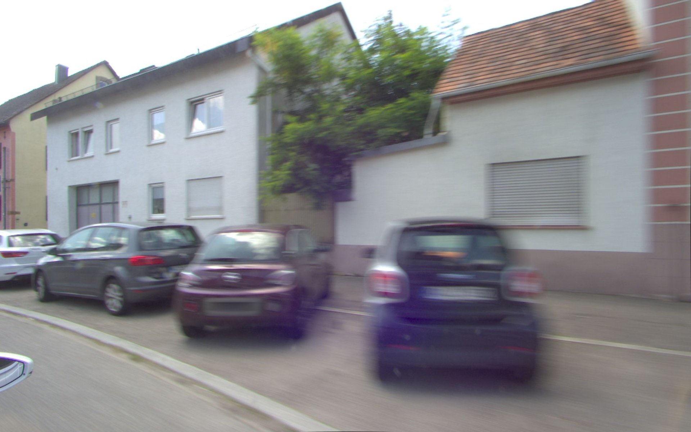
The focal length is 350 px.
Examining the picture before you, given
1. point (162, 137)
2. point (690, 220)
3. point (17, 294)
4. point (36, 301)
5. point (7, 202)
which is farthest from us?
point (7, 202)

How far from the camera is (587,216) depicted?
7014 millimetres

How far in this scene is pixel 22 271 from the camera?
8745 mm

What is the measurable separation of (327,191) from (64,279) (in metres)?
6.16

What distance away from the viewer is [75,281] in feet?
21.4

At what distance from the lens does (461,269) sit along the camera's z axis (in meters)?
3.15

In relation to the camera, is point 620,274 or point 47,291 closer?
point 620,274

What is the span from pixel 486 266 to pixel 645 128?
19.7 ft

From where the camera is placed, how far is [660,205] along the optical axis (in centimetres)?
646

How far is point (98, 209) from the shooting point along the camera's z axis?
16947 millimetres

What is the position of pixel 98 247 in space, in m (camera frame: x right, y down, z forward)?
(-4.68, 0.45, 6.67)

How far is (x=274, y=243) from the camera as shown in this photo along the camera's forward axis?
4.63 metres

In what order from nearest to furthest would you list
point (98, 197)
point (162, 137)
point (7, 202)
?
point (162, 137)
point (98, 197)
point (7, 202)

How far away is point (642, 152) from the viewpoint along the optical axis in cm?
659

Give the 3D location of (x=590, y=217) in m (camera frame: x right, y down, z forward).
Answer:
(4.83, -0.10, 6.99)

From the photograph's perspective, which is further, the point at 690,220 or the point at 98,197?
the point at 98,197

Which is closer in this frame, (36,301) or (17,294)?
(36,301)

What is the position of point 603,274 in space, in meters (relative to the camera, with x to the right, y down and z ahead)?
(4.99, 0.96, 6.86)

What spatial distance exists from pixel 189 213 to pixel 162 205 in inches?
76.8

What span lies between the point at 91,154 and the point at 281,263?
54.7 ft

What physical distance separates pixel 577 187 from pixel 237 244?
6659 mm

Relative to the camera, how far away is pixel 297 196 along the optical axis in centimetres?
1092

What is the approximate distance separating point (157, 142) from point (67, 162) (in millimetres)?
7275
